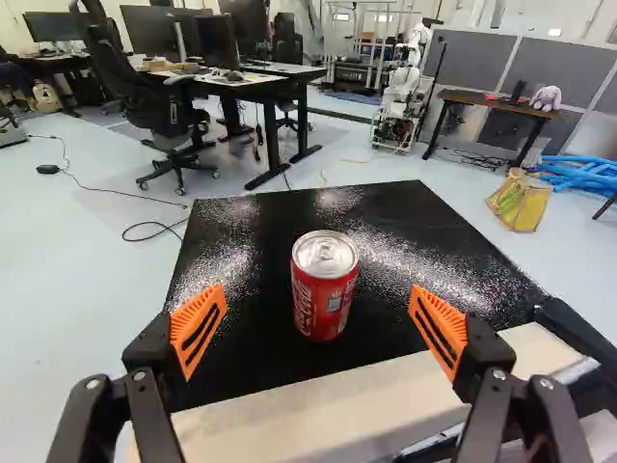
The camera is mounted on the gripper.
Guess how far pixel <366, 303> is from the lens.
~0.269 m.

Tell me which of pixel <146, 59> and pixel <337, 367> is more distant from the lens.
Pixel <146, 59>.

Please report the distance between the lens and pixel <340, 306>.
~0.208 m.

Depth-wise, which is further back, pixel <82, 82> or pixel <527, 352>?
Pixel <82, 82>.

